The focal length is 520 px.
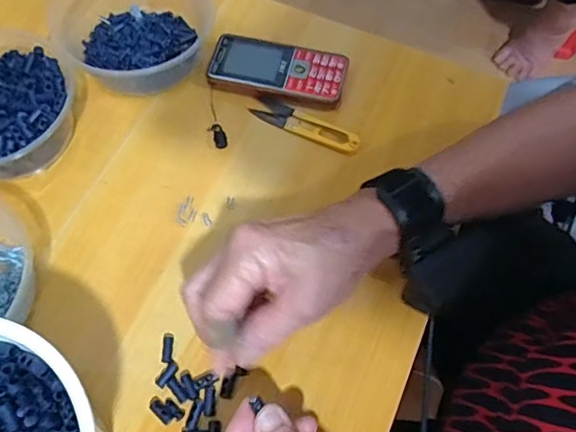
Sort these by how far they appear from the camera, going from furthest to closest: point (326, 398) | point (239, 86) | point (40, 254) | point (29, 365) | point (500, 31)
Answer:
1. point (500, 31)
2. point (239, 86)
3. point (40, 254)
4. point (326, 398)
5. point (29, 365)

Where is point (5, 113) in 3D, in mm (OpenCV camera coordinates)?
(-224, -82, 414)

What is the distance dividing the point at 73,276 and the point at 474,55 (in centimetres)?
103.9

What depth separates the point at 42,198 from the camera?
17.54 inches

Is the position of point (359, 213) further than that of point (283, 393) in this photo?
No

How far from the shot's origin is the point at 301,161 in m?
0.460

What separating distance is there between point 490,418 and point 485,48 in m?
1.000

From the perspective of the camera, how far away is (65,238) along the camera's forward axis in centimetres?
42.9

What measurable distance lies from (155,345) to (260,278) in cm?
13.1

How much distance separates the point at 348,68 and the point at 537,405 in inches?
12.78

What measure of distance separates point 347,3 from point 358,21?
0.195ft

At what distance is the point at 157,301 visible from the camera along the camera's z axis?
0.405 meters

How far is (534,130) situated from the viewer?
33.4cm

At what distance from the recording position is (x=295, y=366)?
15.26 inches

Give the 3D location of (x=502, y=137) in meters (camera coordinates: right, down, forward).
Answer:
(0.142, -0.052, 0.341)

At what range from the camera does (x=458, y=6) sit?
1.232 m

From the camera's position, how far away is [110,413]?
37.2 cm

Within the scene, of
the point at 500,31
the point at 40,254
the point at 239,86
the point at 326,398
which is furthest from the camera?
the point at 500,31

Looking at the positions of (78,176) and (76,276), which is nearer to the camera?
(76,276)

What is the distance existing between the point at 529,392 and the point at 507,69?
0.983 metres

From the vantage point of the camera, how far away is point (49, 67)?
0.430 meters

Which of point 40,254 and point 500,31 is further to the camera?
point 500,31

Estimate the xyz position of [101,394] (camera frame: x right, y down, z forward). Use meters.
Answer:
(-0.134, 0.128, 0.375)
